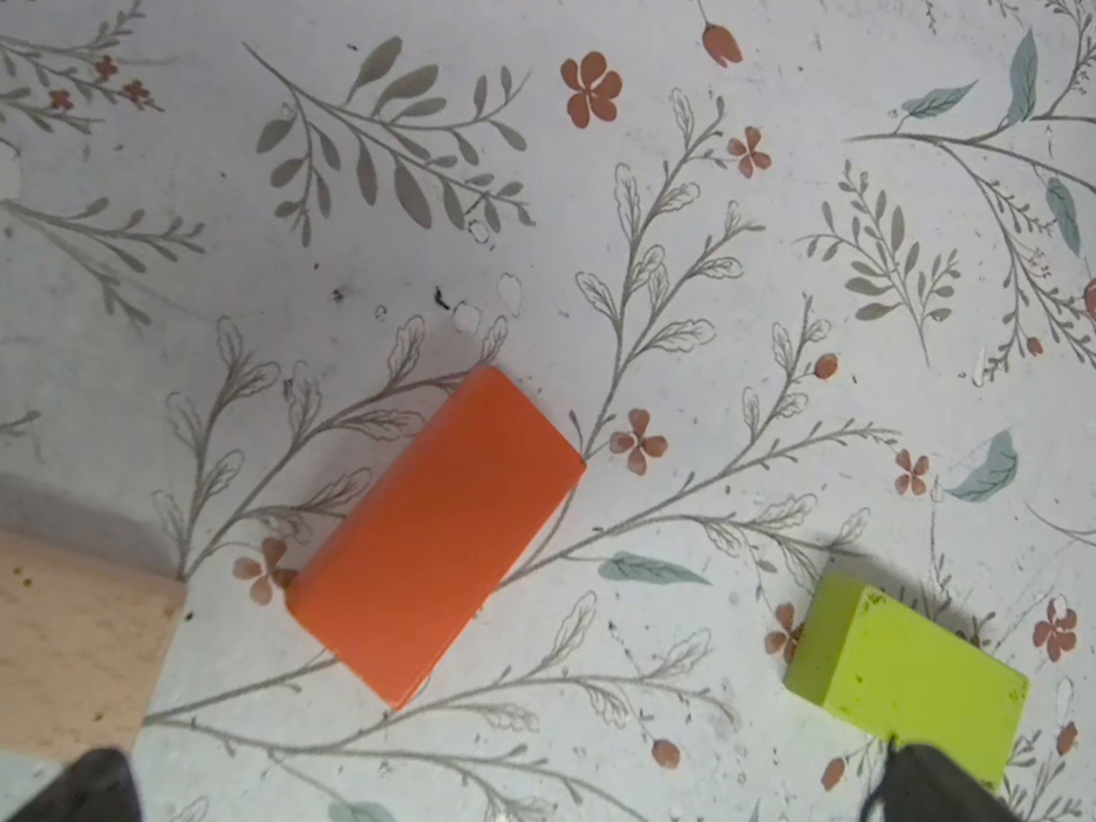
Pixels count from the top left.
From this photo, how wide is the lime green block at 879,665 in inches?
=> 1.2 inches.
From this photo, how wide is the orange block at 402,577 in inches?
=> 1.2 inches.
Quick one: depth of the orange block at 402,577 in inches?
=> 6.1 inches.
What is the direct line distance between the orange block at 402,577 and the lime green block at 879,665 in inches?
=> 4.7 inches.
